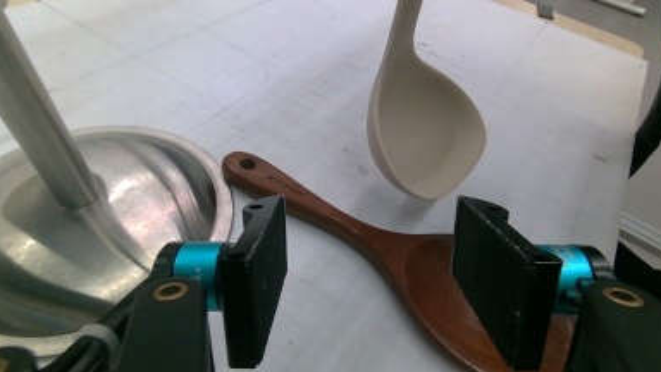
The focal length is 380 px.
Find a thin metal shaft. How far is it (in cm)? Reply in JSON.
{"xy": [0, 64], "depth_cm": 12.9}
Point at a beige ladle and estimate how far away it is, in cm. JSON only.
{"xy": [426, 130], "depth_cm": 20.5}
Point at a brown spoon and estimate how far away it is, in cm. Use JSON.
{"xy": [408, 257], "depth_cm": 19.9}
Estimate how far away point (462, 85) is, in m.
0.339
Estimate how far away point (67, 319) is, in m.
0.167
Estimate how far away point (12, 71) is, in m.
0.132
